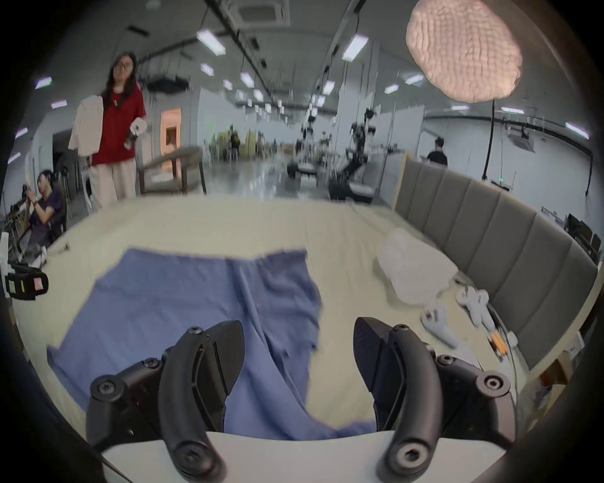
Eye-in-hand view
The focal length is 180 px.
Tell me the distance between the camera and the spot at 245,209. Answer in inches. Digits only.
31.0
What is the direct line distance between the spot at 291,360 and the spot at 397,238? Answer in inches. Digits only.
17.8
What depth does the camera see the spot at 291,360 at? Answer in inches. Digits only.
10.2
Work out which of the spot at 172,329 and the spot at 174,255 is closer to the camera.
spot at 172,329
